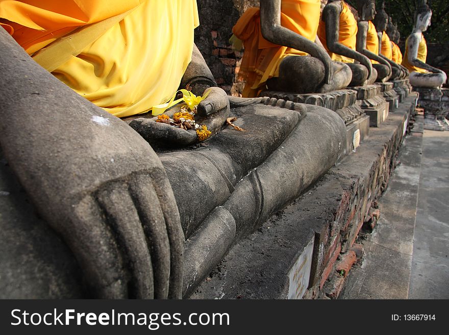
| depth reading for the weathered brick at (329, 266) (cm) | 138 |
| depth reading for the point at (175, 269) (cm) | 82 |
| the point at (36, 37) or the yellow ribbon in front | point at (36, 37) |
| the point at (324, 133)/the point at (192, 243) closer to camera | point at (192, 243) |
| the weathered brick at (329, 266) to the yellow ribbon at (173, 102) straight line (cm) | 65 |
